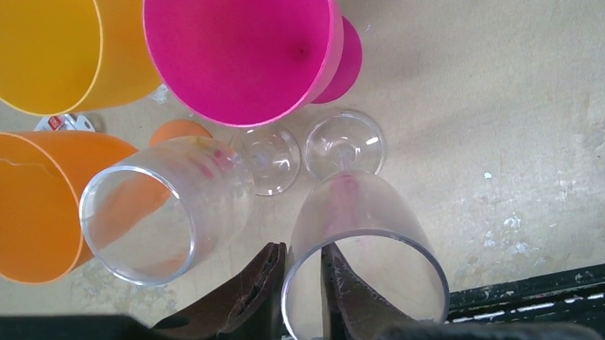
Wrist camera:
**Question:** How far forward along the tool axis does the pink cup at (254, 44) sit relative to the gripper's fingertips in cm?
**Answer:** Approximately 13.7 centimetres.

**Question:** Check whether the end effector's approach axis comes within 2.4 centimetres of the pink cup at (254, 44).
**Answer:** nope

